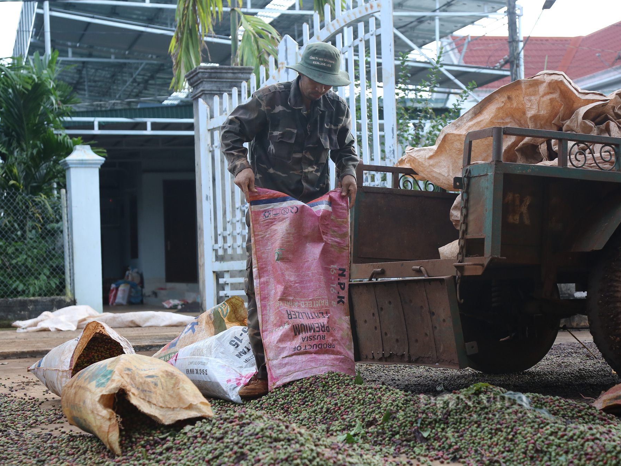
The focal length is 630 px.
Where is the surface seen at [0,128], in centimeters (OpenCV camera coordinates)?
(-474, -159, 966)

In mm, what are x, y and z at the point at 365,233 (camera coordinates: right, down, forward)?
(337, 4, 3868)

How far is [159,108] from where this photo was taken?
12.1 metres

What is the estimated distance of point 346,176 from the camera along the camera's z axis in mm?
3554

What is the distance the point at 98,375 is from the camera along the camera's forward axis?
103 inches

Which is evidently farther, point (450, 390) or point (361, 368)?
point (361, 368)

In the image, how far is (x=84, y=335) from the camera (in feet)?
11.9

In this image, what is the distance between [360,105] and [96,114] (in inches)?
325

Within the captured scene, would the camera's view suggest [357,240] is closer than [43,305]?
Yes

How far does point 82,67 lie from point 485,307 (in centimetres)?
1420

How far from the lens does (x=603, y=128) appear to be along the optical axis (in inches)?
143

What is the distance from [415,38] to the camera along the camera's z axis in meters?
16.1

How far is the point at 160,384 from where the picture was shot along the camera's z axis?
263 cm

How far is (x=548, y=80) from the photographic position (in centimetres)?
371

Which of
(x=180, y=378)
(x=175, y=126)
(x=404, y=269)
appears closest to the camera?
(x=180, y=378)

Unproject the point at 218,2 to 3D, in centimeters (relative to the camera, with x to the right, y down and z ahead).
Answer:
(-129, -323, 880)

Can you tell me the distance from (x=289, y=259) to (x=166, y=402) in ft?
3.50

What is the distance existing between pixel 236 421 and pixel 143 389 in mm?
420

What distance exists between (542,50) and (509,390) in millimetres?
21239

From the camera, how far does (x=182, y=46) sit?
9.40 meters

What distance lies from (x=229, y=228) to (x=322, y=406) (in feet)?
13.9

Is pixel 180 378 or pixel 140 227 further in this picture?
pixel 140 227

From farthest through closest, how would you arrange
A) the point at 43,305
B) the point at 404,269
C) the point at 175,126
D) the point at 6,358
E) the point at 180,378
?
the point at 175,126, the point at 43,305, the point at 6,358, the point at 404,269, the point at 180,378
